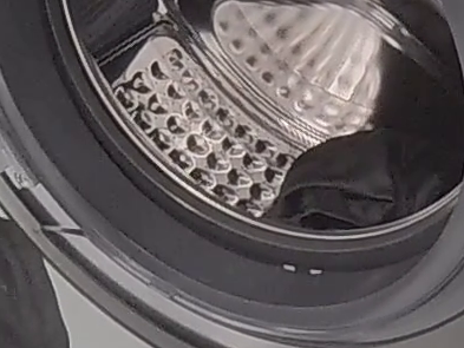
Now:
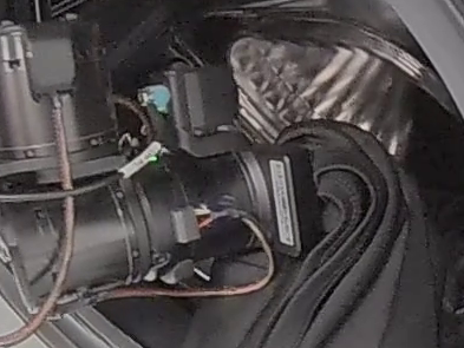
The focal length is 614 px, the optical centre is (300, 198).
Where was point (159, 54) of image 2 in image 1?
[147, 16]
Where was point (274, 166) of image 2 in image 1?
moved
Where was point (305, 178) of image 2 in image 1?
moved
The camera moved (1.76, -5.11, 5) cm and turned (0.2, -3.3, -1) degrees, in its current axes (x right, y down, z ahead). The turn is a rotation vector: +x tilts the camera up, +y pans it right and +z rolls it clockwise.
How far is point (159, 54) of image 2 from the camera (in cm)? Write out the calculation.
In image 1: (147, 16)
Lens distortion: too large to triangulate
Depth ~ 57.1 cm
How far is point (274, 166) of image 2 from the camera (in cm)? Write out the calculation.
In image 1: it moved, so can't triangulate
Depth ~ 26.5 cm
